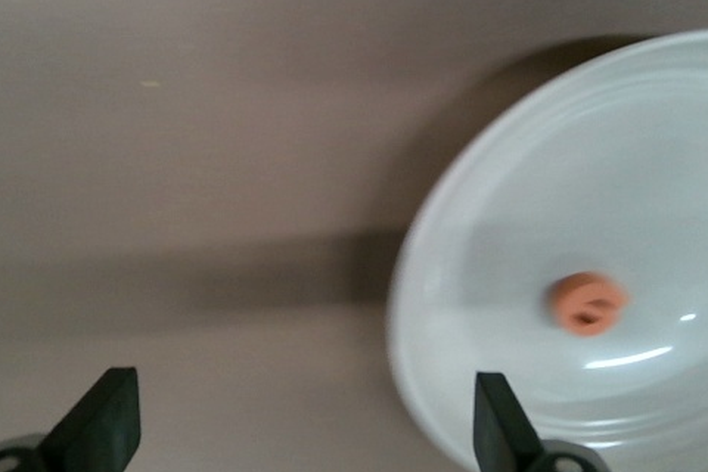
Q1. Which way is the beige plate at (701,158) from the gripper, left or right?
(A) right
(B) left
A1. (A) right

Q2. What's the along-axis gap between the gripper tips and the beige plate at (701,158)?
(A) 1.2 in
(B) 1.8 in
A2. (B) 1.8 in

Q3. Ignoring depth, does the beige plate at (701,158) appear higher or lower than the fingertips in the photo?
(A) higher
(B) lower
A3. (A) higher

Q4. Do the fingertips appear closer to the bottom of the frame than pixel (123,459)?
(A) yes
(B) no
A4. (B) no

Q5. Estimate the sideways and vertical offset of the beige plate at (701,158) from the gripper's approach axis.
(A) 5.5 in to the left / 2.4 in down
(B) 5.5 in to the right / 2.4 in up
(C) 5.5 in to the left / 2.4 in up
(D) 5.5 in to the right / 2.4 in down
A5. (B) 5.5 in to the right / 2.4 in up

